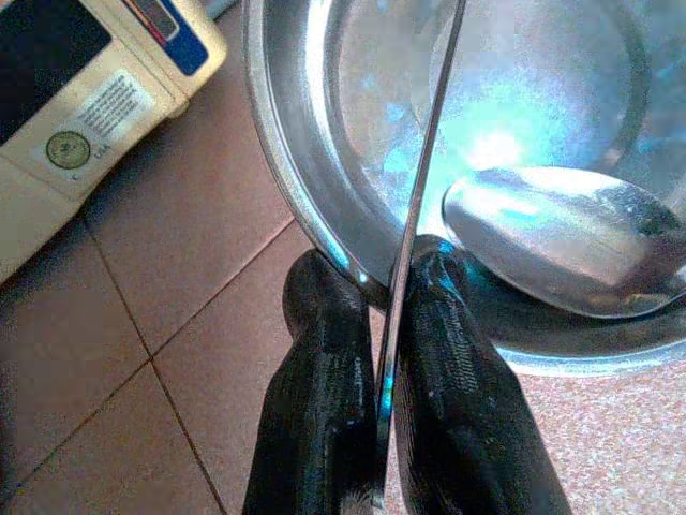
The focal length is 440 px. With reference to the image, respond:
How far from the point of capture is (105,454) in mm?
162

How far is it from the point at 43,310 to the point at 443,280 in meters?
0.208

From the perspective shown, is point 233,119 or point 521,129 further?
point 233,119

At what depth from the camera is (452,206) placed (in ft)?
0.394

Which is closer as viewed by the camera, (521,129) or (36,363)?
(521,129)

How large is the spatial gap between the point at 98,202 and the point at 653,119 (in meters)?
0.246

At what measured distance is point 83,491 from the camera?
158 mm

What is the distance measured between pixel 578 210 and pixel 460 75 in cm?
5.2

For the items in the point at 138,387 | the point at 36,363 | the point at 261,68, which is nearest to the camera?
the point at 261,68

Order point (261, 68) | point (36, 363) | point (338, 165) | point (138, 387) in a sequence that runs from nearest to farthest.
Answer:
point (261, 68) → point (338, 165) → point (138, 387) → point (36, 363)

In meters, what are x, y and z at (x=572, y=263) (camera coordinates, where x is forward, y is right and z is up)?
(0.114, 0.060, -0.002)

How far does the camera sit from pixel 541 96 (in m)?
0.129

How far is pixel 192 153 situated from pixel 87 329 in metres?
0.097

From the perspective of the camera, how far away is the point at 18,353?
20.0 centimetres

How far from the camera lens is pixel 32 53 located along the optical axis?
0.612 ft

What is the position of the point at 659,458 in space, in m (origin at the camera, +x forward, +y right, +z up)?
(0.103, 0.075, -0.048)

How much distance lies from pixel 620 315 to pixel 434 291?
2.40 inches

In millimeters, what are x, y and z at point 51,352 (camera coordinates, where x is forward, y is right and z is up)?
(194, -134, -43)

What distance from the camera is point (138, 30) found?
8.23 inches

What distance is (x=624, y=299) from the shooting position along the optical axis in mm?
109

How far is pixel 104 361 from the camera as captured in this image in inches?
7.14

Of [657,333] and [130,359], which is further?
[130,359]

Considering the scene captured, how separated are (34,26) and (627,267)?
240 mm
